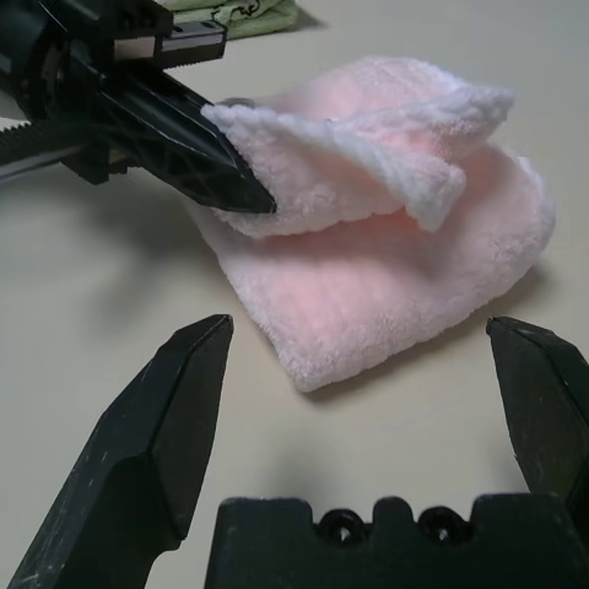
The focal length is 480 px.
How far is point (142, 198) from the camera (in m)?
0.258
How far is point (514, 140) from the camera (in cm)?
32.0
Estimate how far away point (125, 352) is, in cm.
19.0
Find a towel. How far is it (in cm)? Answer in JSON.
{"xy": [430, 252], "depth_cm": 19.3}
